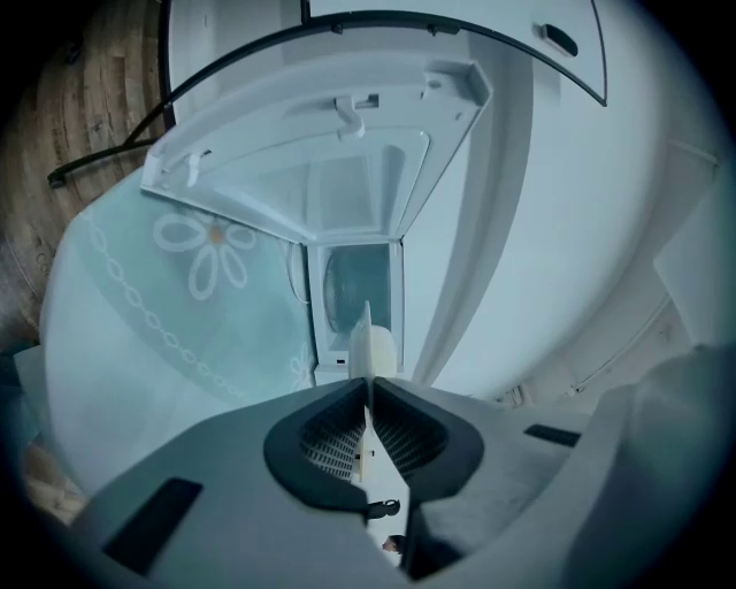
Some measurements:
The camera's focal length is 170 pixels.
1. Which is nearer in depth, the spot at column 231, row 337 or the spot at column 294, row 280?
spot at column 231, row 337
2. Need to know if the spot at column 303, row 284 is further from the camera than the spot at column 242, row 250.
yes
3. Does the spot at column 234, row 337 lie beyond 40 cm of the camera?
no
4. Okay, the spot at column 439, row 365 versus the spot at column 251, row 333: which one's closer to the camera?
spot at column 251, row 333
